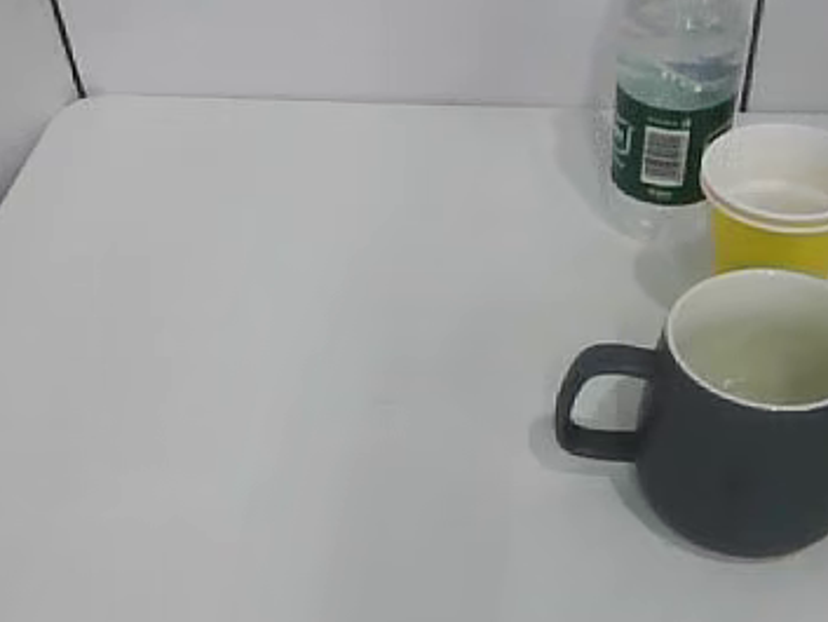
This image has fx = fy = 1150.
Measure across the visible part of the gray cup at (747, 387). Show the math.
Physical size ≈ 10.7 cm
Edge pixels: (655, 510), (826, 283)
Apparent size = √((826 - 655)² + (510 - 283)²) = 284 px
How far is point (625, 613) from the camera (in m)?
0.43
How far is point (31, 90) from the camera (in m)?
0.64
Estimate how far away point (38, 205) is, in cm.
60.2
